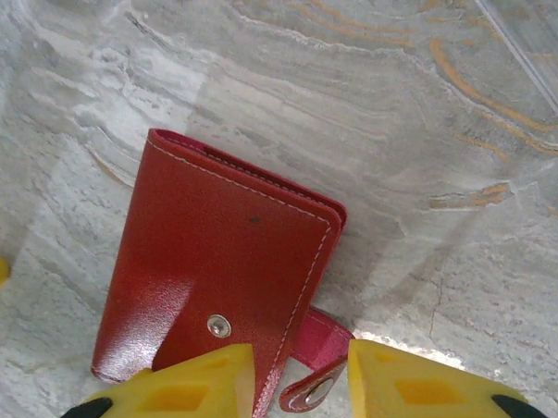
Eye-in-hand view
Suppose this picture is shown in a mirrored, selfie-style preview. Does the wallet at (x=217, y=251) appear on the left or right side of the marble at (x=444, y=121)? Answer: right
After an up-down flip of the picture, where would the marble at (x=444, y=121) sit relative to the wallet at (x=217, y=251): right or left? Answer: right
